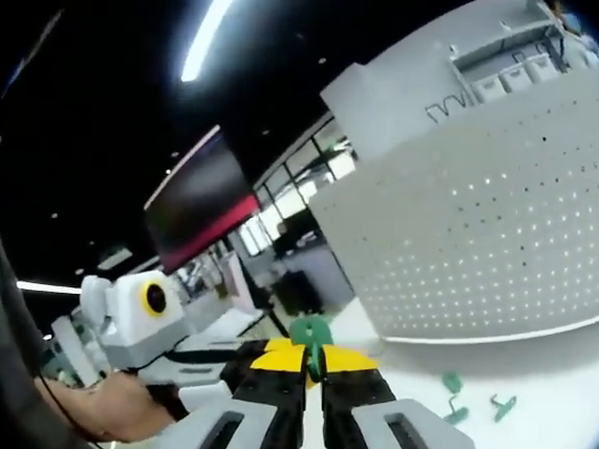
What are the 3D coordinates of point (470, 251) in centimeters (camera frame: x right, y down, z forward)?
(24.3, 3.3, 24.7)

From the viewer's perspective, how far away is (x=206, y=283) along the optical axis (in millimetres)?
4302

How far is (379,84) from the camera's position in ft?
7.524

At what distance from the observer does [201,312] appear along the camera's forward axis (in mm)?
3813

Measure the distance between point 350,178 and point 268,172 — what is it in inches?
197.19

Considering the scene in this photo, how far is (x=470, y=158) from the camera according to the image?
208 mm

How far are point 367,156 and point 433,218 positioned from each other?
268.4cm

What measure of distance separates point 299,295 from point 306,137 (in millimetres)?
2942

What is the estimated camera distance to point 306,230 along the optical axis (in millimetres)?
3113

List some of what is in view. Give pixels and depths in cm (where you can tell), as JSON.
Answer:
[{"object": "plate", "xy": [498, 235], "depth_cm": 20.7}, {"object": "table", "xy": [572, 403]}]

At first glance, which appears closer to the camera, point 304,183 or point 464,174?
point 464,174

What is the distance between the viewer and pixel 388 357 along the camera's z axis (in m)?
0.385

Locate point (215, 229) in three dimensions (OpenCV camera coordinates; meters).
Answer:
(-0.298, 0.013, 0.751)

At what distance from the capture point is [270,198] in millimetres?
5510

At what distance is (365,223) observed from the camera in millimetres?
370

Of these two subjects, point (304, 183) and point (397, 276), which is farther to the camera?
point (304, 183)

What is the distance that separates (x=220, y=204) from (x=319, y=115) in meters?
3.448

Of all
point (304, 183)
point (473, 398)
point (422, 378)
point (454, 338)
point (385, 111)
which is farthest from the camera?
point (304, 183)
